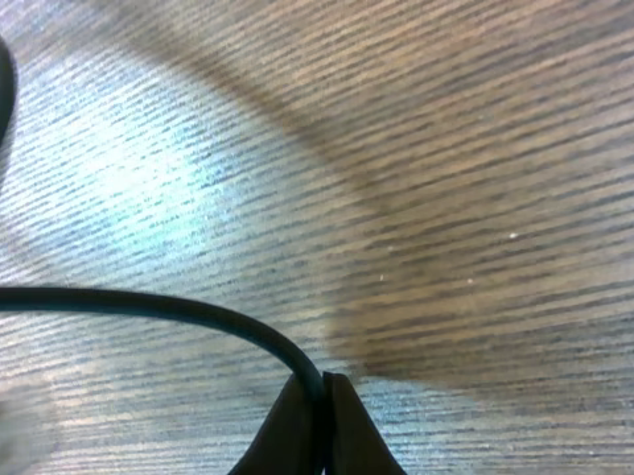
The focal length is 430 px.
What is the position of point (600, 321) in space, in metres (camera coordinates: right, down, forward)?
(0.057, 0.017, 0.084)

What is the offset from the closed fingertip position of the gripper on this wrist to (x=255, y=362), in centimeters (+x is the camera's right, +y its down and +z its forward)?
(-1.7, -0.1, 2.1)

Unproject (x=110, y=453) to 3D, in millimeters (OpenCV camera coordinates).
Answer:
(-69, 72, 143)

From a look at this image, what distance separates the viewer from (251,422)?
0.12m

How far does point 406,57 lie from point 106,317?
0.372ft

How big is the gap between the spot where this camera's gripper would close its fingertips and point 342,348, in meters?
0.01

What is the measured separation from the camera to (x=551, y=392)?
9.0cm

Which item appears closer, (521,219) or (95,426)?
(521,219)

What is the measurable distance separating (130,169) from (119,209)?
1.2 centimetres

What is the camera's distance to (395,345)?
0.10m

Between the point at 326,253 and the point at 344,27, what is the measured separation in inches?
2.01

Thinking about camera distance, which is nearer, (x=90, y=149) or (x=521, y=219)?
(x=521, y=219)

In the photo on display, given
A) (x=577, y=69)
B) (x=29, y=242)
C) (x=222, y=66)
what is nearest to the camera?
(x=577, y=69)

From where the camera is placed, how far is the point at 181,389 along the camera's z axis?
12.7 centimetres

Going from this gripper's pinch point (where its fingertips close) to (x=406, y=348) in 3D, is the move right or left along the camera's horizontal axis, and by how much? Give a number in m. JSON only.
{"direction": "right", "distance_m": 0.020}

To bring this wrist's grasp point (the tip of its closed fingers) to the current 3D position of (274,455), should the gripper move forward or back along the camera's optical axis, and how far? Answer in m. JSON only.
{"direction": "back", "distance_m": 0.036}

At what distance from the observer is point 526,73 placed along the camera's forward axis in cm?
8.2

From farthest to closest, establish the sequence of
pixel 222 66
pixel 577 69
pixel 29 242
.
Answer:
pixel 29 242 → pixel 222 66 → pixel 577 69

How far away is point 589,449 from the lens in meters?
0.09

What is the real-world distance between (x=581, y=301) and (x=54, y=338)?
0.15 metres

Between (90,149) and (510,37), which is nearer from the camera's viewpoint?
(510,37)

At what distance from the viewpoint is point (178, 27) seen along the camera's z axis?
0.352 feet

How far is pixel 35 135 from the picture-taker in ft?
0.43

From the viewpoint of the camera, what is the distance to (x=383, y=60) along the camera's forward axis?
91 mm

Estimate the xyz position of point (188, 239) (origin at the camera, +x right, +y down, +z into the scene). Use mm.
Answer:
(-35, 1, 117)

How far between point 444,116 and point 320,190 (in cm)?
3.2
